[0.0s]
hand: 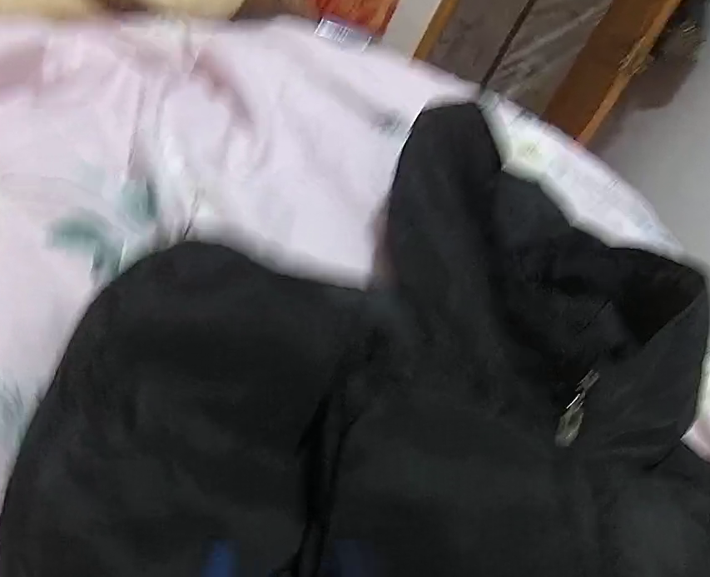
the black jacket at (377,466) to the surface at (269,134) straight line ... 13.9in
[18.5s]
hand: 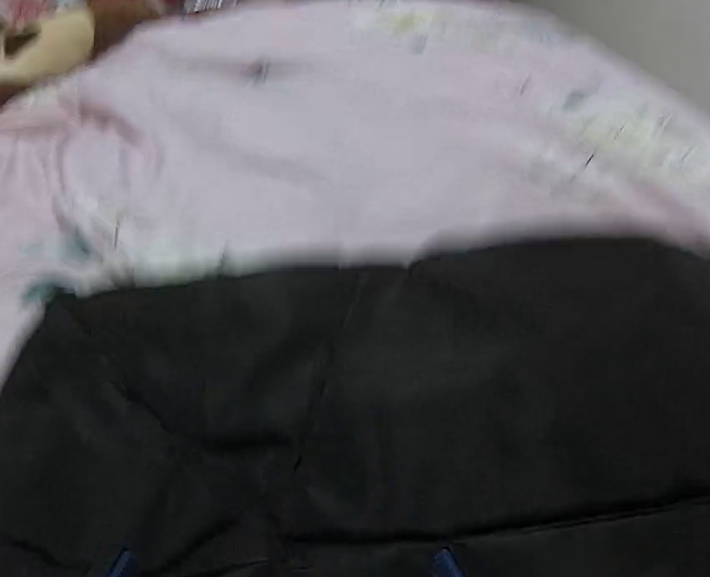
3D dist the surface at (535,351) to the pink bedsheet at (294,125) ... 15.5in
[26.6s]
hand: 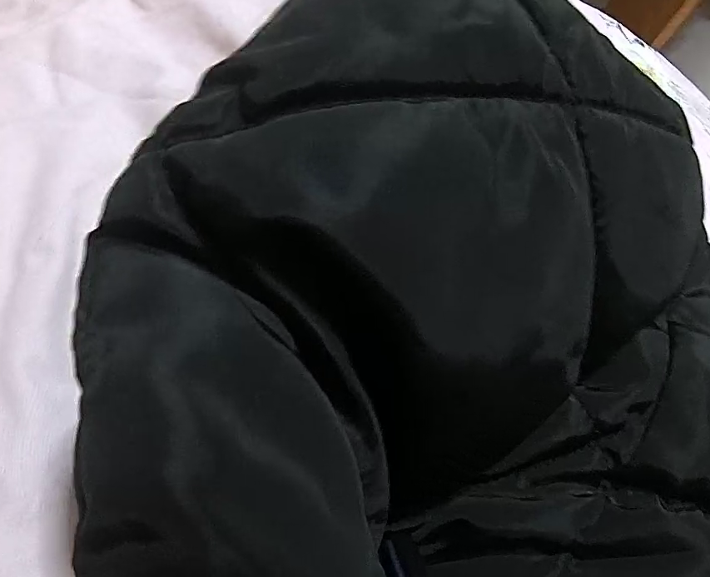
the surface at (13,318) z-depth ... 7.7in
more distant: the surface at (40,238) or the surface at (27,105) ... The surface at (27,105)
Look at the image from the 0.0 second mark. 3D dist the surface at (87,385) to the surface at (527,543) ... 6.5in
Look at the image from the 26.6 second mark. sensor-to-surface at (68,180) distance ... 9.8in
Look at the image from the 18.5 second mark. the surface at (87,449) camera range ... 5.3in
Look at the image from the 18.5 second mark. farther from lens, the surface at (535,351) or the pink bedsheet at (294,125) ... The pink bedsheet at (294,125)
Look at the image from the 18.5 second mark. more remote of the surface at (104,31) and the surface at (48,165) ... The surface at (104,31)
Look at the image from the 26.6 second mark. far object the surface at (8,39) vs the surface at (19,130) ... The surface at (8,39)
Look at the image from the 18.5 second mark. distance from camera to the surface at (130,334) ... 6.4in
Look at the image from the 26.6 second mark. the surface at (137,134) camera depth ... 11.1in
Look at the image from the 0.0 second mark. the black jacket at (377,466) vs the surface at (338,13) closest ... The black jacket at (377,466)
